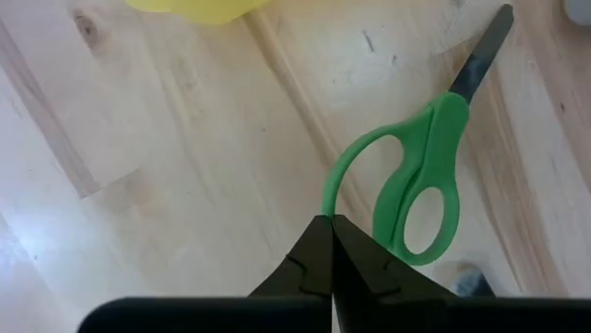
How far is pixel (x=354, y=66) from me, looking through this camera?
A) 10.2 inches B) 3.1 inches C) 1.7 inches D) 5.7 inches
D
Work out how far pixel (x=327, y=270) is from the camera's viewpoint.
A) 2.7 inches B) 5.8 inches
A
Please report the distance between the lens and the blades at (x=486, y=48).
A) 25.1 inches B) 11.6 inches C) 5.3 inches
C
What is the depth value of pixel (x=436, y=83)?
A) 11.9 inches B) 5.6 inches C) 1.2 inches D) 2.6 inches
B
What's the distance from my viewpoint to pixel (x=58, y=16)?
A) 6.0 inches B) 12.9 inches
A
Find the distance between pixel (x=320, y=207) and the camera.
A) 12.8 inches B) 6.1 inches C) 26.8 inches
B
